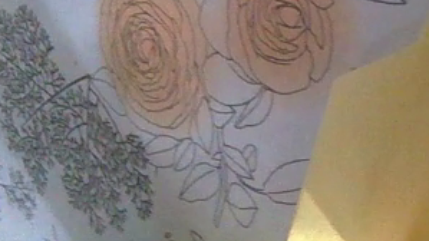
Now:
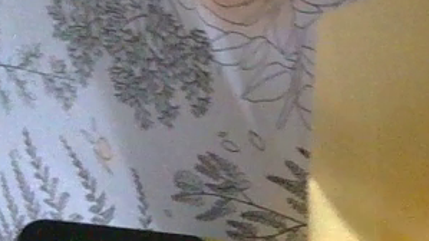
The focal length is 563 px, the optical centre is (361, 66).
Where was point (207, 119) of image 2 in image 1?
[152, 221]
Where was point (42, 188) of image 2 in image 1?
out of view
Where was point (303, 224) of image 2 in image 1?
out of view
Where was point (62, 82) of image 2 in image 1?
[21, 192]
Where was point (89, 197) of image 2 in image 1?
out of view
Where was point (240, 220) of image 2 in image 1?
out of view
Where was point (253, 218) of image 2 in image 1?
out of view
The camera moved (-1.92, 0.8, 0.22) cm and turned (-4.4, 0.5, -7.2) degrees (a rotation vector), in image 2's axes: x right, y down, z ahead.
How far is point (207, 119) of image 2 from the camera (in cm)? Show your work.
Match in image 1: (152, 221)
Lens distortion: small
Without the rotation = (152, 221) rotated by (4.4, -0.5, 7.2) degrees = (135, 149)
Disparity in x = 135 - 207 = -72 px
Pixels from centre = 135 - 361 = -226 px
Depth = (focal length * move right - pixels from centre * move ahead) / disparity = (563 * (-1.92) - (-226) * 0.22) / (-72) = (-1080.96 - (-49.72)) / (-72) = -1031.24 / (-72) = 14.3 cm
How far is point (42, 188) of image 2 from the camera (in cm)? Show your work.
Match in image 1: out of view, so can't triangulate
Estimated depth ≈ 21.0 cm
